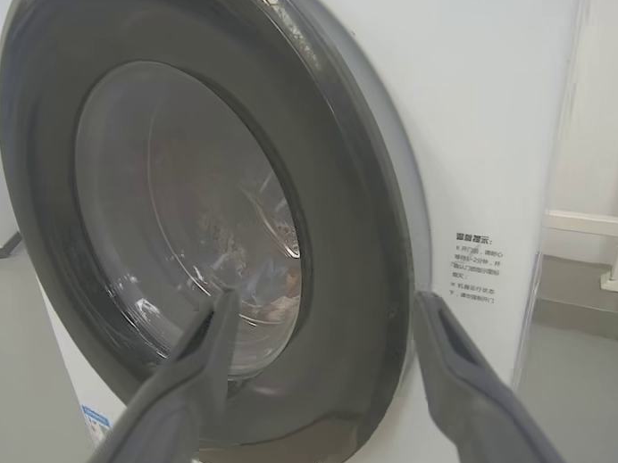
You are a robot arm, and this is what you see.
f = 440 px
From where this photo was taken, how far away is the spot at x=461, y=156? Answer: 26.7 cm.
How far does the camera sit from the spot at x=560, y=47? Answer: 22.2 cm.
Of the spot at x=452, y=197 and the spot at x=296, y=417, which one is farther from the camera? Answer: The spot at x=296, y=417.
The spot at x=5, y=316 is how far from the camera? Answer: 116.2 cm.
Give me the depth of the spot at x=146, y=6. Answer: 29.1 cm.
depth from camera for the spot at x=351, y=5 Answer: 26.6 cm.
